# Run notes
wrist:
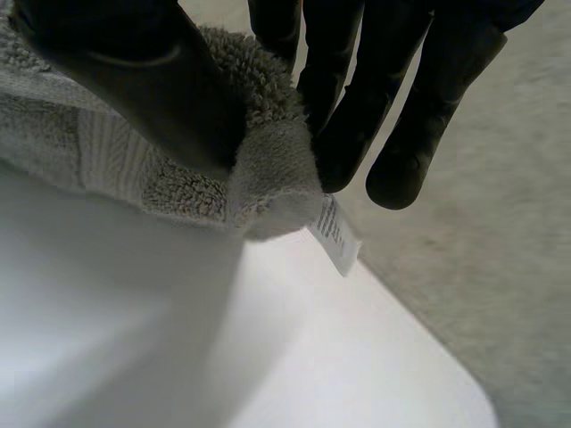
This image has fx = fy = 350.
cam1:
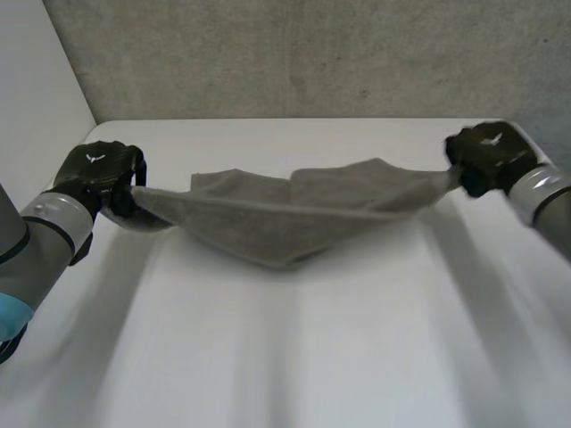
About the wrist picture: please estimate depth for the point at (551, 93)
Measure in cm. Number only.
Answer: 47.5
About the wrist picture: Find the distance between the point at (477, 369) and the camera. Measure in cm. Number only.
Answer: 56.3
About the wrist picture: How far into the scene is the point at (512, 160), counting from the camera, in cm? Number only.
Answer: 50.5
